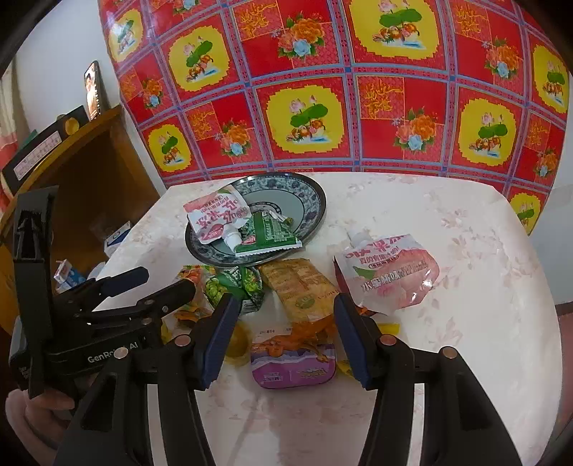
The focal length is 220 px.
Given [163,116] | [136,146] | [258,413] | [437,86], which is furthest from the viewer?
[136,146]

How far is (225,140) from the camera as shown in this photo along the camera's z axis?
35.0 cm

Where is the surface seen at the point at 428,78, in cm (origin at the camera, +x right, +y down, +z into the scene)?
(18.7, -21.2, 18.5)

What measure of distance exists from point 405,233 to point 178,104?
0.410 metres

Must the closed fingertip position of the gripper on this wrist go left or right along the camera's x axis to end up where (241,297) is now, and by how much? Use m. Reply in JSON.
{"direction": "left", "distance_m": 0.036}

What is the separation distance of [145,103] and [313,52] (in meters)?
0.336

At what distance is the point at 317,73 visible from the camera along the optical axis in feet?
0.764

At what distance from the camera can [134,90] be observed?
28.9 cm

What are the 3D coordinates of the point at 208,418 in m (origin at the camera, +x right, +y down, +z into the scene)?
(-0.058, 0.134, 0.117)

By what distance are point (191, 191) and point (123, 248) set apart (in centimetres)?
16.4

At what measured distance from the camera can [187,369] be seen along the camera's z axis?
0.197ft

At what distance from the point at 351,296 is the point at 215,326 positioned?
8.8cm

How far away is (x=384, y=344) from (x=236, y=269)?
13.7 centimetres

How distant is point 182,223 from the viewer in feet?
1.007

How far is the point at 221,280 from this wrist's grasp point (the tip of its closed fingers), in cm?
6.9

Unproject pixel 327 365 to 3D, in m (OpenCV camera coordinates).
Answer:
(0.027, 0.080, 0.124)

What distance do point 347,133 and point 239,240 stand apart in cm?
21.8

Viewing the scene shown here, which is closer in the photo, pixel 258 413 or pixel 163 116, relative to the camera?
pixel 258 413

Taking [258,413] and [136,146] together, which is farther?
[136,146]

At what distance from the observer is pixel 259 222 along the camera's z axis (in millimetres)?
198

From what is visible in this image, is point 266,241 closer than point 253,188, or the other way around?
point 266,241

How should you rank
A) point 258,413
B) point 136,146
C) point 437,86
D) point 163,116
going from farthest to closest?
point 136,146 > point 163,116 > point 437,86 > point 258,413

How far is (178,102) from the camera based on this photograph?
30.7 cm

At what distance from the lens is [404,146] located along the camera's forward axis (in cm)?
27.1

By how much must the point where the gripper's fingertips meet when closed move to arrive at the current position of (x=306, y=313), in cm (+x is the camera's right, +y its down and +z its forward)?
(1.1, 0.9, 0.2)

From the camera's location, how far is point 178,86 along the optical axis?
0.926ft

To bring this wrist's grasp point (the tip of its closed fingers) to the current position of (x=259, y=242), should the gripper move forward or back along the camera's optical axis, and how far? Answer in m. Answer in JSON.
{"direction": "forward", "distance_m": 0.062}
